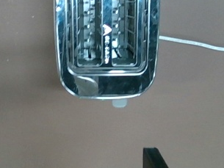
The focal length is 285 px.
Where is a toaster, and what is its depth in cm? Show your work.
Pixel: (107, 16)
Edge pixels: (54, 15), (158, 15)
Size in pixels = 158 − 54 = 104 px
Real size ≈ 15.3 cm
Depth = focal length × real size ÷ size in pixels = 285 × 15.3 ÷ 104 = 41.9 cm
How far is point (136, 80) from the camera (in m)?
0.430
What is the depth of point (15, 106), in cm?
63.0
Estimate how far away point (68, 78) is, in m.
0.430
